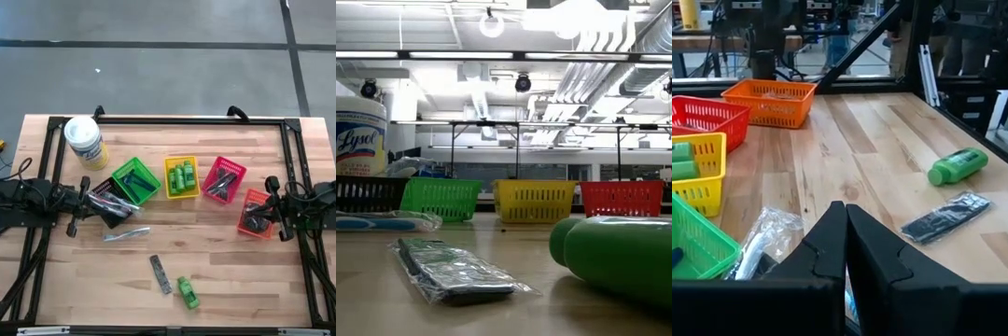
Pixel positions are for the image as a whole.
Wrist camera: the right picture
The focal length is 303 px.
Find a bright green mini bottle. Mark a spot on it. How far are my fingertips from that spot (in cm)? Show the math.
Where the fingertips would meet: at (845, 224), depth ≈ 11.0 cm
Bright green mini bottle: at (957, 165), depth ≈ 44.9 cm
Ahead = object depth - fingertip depth = 44.9 - 11.0 = 33.9 cm
Right of the fingertips ≈ 20.0 cm
Down from the fingertips ≈ -2.8 cm
Total distance = √(ahead² + right² + down²) = √(33.9² + 20.0² + (-2.8)²) = 39.5 cm
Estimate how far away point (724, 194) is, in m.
0.44
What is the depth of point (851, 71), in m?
0.93
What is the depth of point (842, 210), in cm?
9.8
